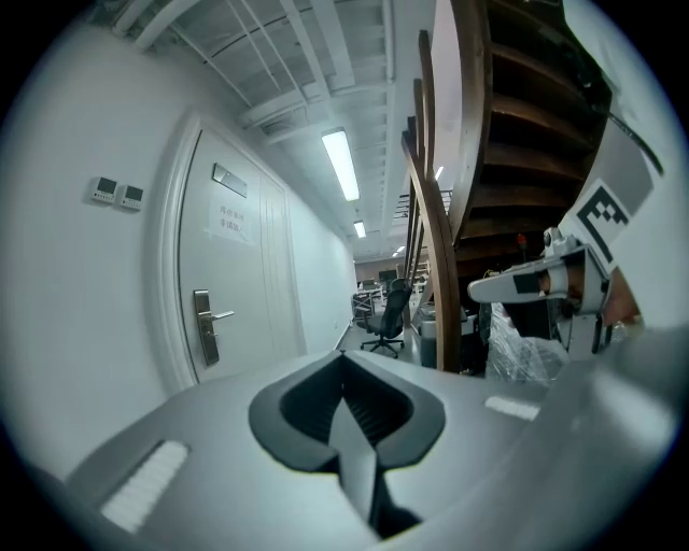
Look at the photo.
At what distance from the camera does point <392, 213> appear? Report lengths in feet. Format: JSON
Answer:
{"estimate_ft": 9.9}
need distance point <360, 270> to point <309, 282>
Report lengths in feet. Format: JSON
Answer:
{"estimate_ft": 9.1}
How far is point <244, 230> from point <219, 239>? Report lengths in feet. Format: JSON
Answer:
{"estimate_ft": 0.7}
Is the distance from the camera to point <219, 239> smaller than the distance from the camera to point <244, 230>? Format: JSON
Answer:
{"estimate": true}
State how much farther from the camera point <360, 270> is than point <309, 282>. Report lengths in feet. Format: JSON
Answer:
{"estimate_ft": 8.7}
Is point <339, 345> at a shallower depth than point <408, 132>? Format: JSON
Answer:
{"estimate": false}
